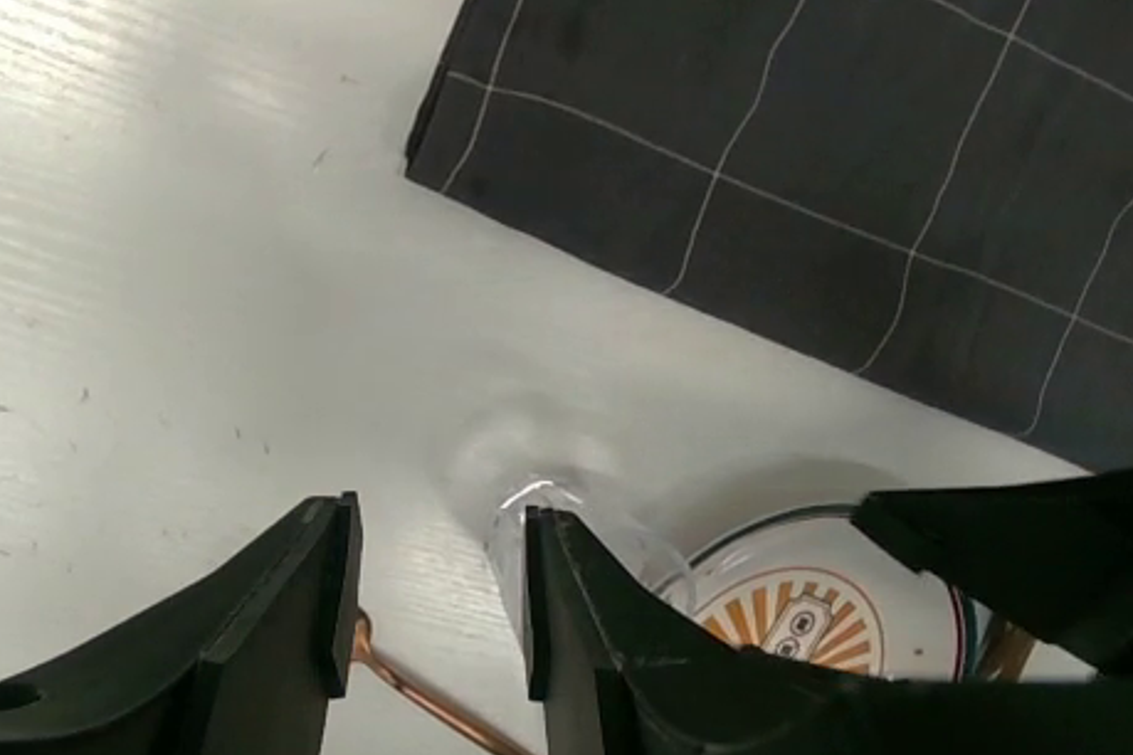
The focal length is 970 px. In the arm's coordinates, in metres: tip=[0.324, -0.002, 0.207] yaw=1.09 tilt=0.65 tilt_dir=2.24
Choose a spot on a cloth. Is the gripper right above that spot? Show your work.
Cloth: pixel (887, 87)
Going straight down, the gripper lands at: (288, 304)
Error right in the image ≈ 0.225 m
Error up in the image ≈ 0.073 m
Image right, in the arm's axes = (cos(yaw), sin(yaw)) = (cos(1.09), sin(1.09)) = (0.462, 0.887)
Image up, in the arm's axes = (-sin(yaw), cos(yaw)) = (-0.887, 0.462)
Move = error right × image right + error up × image up = 0.225 × (0.462, 0.887) + 0.073 × (-0.887, 0.462) = (0.039, 0.233) m
Goal = tip + move = (0.324, -0.002) + (0.039, 0.233) = (0.363, 0.231) m
Distance to move = √(0.039² + 0.233²) = 0.236 m
Lined up (within 0.02 m)? 0.236 ≥ 0.02, so no
